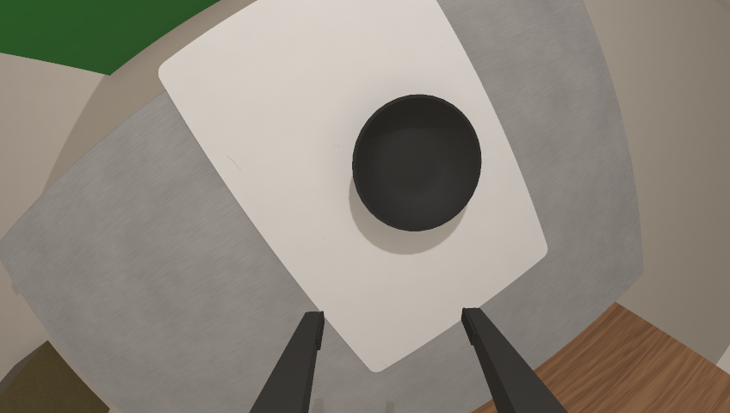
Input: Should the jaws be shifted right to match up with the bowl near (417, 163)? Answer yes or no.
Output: Yes.
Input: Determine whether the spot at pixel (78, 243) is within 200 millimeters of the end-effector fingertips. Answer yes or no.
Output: No.
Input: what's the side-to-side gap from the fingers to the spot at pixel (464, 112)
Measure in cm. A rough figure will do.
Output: 8 centimeters to the right, approximately.
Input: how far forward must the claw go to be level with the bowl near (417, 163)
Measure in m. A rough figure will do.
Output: Roughly 0.19 meters.
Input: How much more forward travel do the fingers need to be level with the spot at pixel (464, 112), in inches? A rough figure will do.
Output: 8 inches or so.
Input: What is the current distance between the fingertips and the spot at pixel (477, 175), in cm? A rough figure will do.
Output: The spot at pixel (477, 175) is 19 centimeters away.
